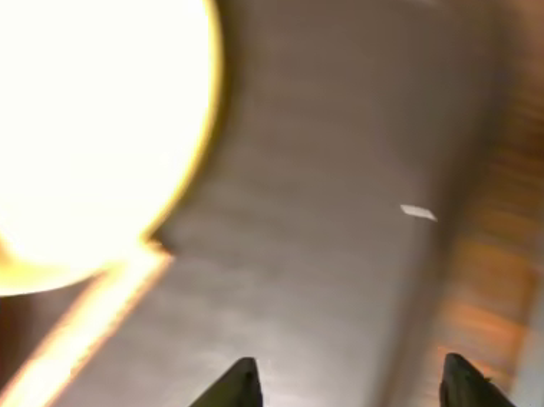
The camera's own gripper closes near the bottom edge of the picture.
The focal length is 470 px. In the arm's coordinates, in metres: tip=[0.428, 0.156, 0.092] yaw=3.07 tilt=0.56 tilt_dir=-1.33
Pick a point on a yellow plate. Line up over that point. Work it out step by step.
Yellow plate: pixel (53, 75)
Going straight down, the gripper lands at: (386, 335)
Gap right in the image ~ -0.155 m
Gap up in the image ~ 0.116 m
Image right, in the arm's axes = (cos(yaw), sin(yaw)) = (cos(3.07), sin(3.07)) = (-0.997, 0.072)
Image up, in the arm's axes = (-sin(yaw), cos(yaw)) = (-0.072, -0.997)
Move = gap right * image right + gap up * image up = -0.155 * (-0.997, 0.072) + 0.116 * (-0.072, -0.997) = (0.146, -0.127) m
New position = tip + move = (0.428, 0.156) + (0.146, -0.127) = (0.574, 0.029) m
Distance to move = sqrt(0.146**2 + (-0.127)**2) = 0.194 m
Lined up before moving (within 0.02 m)? 0.194 >= 0.02, so no
